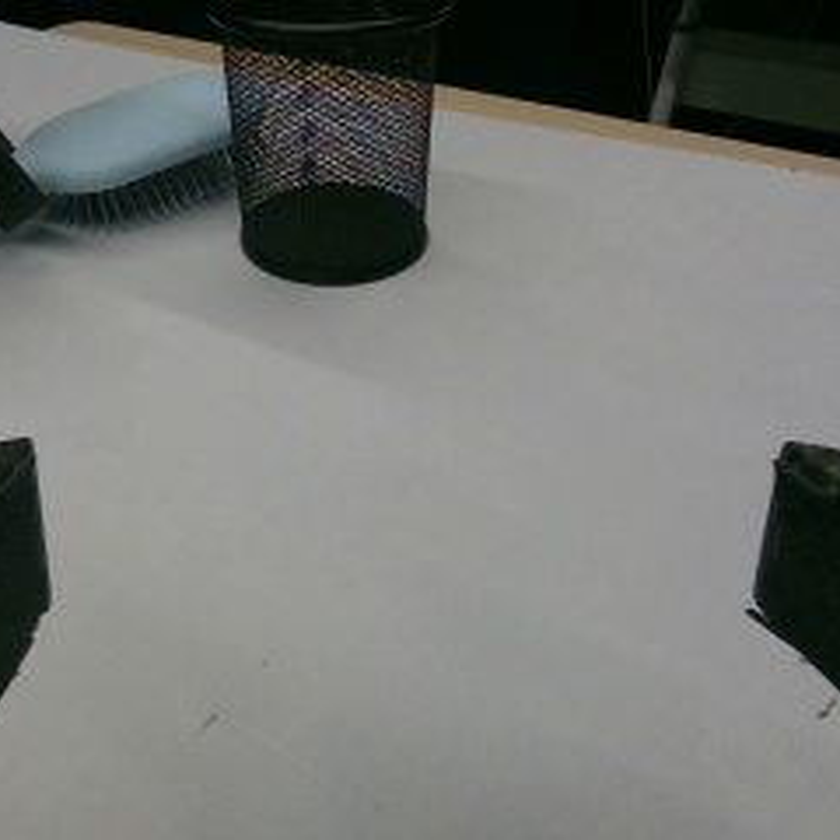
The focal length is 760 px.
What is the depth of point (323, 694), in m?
0.181
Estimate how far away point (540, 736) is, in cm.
17.3
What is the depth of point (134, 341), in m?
0.286
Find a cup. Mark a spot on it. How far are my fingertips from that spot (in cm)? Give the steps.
Where the fingertips would meet: at (390, 462), depth ≈ 11.2 cm
Cup: at (330, 61), depth ≈ 25.4 cm
Ahead = object depth − fingertip depth = 25.4 − 11.2 = 14.2 cm
Right of the fingertips ≈ -0.9 cm
Down from the fingertips ≈ -12.6 cm
Total distance = √(ahead² + right² + down²) = √(14.2² + (-0.9)² + (-12.6)²) = 19.0 cm
